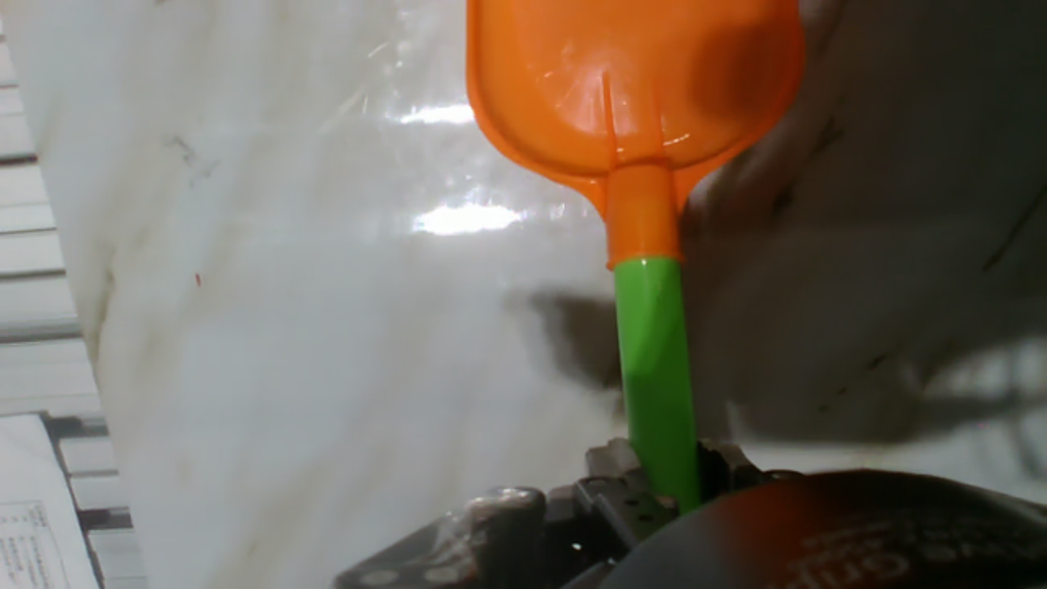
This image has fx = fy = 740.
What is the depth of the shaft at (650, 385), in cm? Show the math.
Actual size ≈ 1.6 cm
Edge pixels: (624, 388), (689, 382)
Size in pixels = sqrt((689 - 624)^2 + (388 - 382)^2) = 65 px
Distance from the camera = focal length * actual size / size in pixels = 740 * 1.6 / 65 = 18.2 cm
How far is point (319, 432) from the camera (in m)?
0.316
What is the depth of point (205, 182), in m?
0.291
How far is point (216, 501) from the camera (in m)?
0.328
